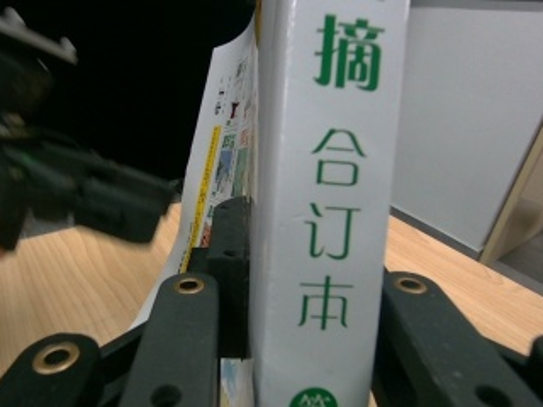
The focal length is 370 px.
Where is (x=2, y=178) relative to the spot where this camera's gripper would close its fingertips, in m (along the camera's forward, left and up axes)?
(0.039, 0.118, 0.017)

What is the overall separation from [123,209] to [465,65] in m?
1.465

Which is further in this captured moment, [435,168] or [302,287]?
[435,168]

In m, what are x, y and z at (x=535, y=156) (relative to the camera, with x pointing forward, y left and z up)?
(1.258, -0.856, 0.152)

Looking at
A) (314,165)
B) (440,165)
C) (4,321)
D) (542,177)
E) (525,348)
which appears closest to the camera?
(314,165)

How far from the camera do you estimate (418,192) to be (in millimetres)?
1593

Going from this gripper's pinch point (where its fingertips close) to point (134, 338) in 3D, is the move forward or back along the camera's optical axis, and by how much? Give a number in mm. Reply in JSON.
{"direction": "back", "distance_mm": 45}

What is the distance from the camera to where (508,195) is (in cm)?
134.8

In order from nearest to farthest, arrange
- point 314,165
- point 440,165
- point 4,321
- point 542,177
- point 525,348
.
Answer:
point 314,165
point 4,321
point 525,348
point 542,177
point 440,165

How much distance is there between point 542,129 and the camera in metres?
1.229

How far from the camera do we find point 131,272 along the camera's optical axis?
0.335 m

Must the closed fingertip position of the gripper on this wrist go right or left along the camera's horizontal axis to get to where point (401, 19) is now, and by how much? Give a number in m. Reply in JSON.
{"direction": "right", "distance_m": 0.019}

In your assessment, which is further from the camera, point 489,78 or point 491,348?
point 489,78

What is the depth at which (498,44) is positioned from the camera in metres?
1.248

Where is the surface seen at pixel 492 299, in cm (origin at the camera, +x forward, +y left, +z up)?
(37.1, -21.3, -9.3)

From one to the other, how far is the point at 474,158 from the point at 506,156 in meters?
0.102

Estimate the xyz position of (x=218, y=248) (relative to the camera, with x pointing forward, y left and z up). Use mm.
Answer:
(82, 12, -10)

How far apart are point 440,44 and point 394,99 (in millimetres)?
1556

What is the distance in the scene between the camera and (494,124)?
4.308ft

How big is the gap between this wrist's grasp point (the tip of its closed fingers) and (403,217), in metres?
1.663

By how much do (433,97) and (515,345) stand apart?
4.282 feet

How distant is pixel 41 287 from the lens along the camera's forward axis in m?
0.304

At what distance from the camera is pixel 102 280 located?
12.58 inches

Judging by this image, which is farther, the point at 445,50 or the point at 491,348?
the point at 445,50

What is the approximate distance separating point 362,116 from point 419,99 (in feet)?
5.205

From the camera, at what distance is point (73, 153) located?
0.221 m

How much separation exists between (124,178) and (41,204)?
7.5cm
